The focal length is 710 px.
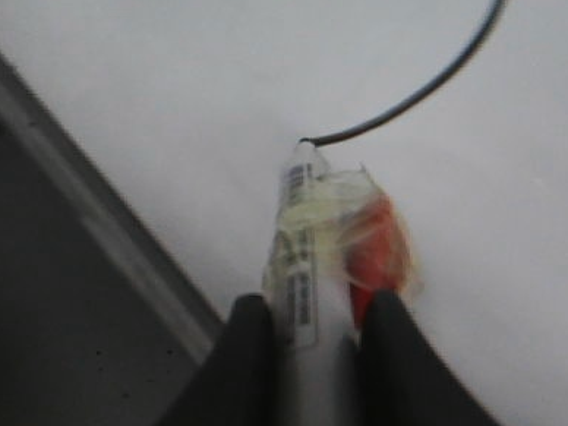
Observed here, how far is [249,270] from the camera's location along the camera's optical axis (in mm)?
226

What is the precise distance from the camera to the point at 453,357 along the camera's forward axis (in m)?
0.191

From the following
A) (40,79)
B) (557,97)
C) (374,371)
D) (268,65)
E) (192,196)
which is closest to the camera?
(374,371)

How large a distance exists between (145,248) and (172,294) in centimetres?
2.0

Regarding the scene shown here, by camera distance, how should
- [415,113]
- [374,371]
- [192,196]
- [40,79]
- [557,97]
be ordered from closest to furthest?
[374,371] → [557,97] → [415,113] → [192,196] → [40,79]

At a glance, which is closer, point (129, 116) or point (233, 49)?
point (233, 49)

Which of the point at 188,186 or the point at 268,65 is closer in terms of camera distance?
the point at 268,65

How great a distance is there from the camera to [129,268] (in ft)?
0.820

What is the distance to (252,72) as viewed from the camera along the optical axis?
0.216 meters

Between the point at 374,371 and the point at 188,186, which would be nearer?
the point at 374,371

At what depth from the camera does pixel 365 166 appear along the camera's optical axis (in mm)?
198

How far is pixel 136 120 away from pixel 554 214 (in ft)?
0.463

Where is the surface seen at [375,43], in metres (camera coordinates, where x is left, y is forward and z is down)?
(-0.025, 0.191, -0.046)

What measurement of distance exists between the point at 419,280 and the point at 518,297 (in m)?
0.027

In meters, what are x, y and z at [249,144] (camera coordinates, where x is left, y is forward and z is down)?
(0.011, 0.220, -0.021)

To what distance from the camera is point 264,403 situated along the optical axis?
0.088 metres

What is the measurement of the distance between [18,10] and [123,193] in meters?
0.085

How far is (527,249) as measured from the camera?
0.576ft

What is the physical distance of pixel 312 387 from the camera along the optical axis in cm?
9.4

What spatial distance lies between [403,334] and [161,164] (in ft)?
0.517

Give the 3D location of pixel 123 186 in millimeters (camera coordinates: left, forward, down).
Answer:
(56, 253, -9)

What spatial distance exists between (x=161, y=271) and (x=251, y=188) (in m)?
0.047

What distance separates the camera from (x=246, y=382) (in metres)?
0.088
